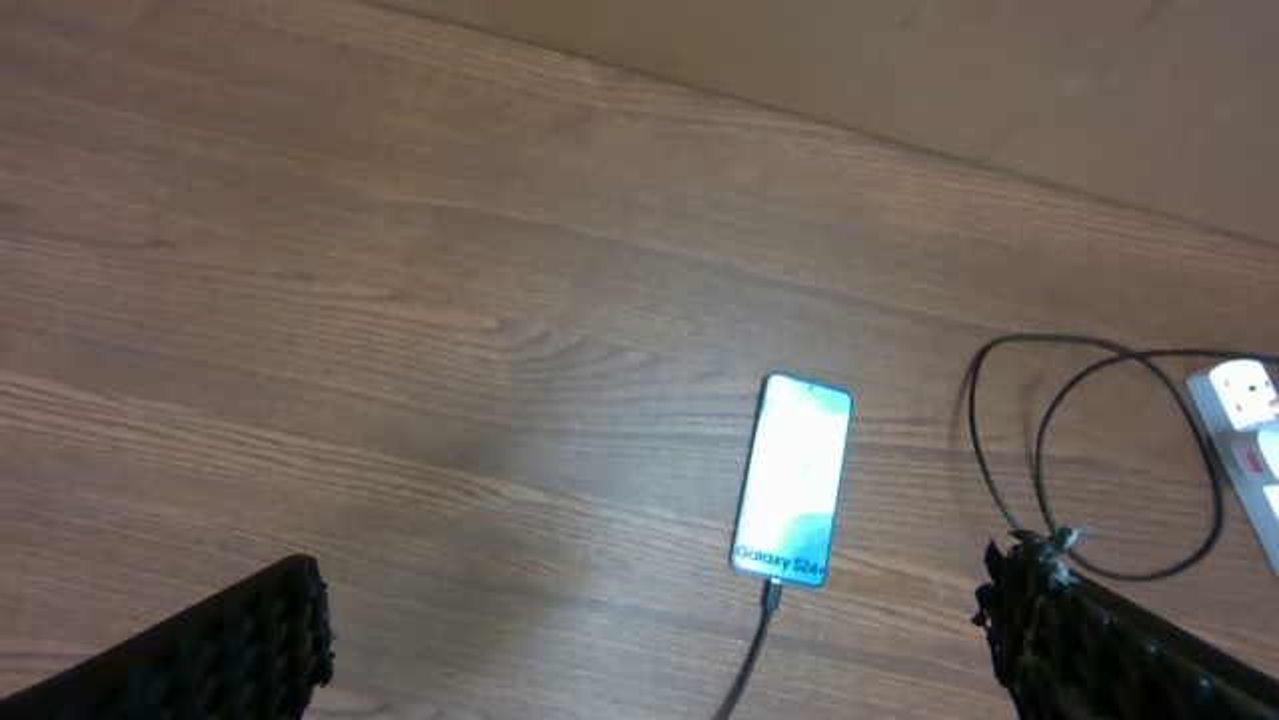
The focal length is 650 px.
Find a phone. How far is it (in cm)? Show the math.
Pixel: (784, 539)
Endpoints: (776, 576), (812, 382)
Span in pixels = sqrt((812 - 776)^2 + (576 - 382)^2) = 197 px
True span: about 15.6 cm
Distance from the camera = focal length * true span / span in pixels = 650 * 15.6 / 197 = 51.5 cm
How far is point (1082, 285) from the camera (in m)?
0.604
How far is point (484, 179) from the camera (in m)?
0.543
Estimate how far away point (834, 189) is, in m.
0.590
